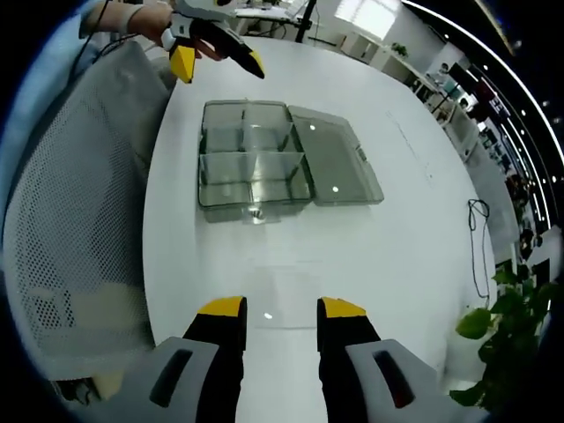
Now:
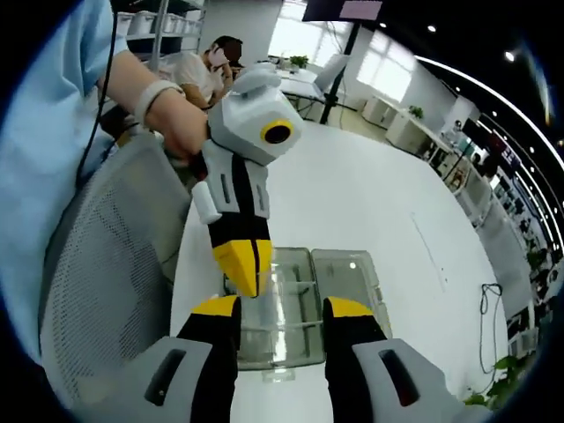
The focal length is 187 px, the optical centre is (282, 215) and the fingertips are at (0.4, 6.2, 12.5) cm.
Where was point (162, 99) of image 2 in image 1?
[141, 11]
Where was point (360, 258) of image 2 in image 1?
[339, 124]
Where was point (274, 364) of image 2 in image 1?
[255, 211]
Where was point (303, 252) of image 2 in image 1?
[280, 107]
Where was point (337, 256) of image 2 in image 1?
[316, 117]
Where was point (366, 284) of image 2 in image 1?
[346, 146]
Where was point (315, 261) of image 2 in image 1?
[292, 115]
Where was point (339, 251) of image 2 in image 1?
[318, 112]
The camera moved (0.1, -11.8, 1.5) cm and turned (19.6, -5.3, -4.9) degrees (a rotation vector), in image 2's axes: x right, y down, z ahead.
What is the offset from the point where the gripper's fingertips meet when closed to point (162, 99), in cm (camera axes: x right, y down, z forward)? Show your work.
Match in image 1: (141, 11)
Lens distortion: too large to triangulate
Depth ≈ 15.0 cm
Right of the camera ≈ -13.8 cm
Down from the camera ≈ -13.4 cm
From the fingertips = (right, down, depth) − fingertips = (-13.8, -13.4, 15.0) − (0.4, 6.2, 12.5) = (-14.2, -19.6, 2.5) cm
Between the fingers? no
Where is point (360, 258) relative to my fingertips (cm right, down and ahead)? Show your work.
Match in image 1: (339, 124)
Lens distortion: too large to triangulate
Depth ≈ 29.2 cm
Right of the camera ≈ 13.3 cm
Down from the camera ≈ 7.3 cm
From the fingertips = (right, down, depth) − fingertips = (13.3, 7.3, 29.2) − (0.4, 6.2, 12.5) = (12.9, 1.1, 16.7) cm
Between the fingers? no
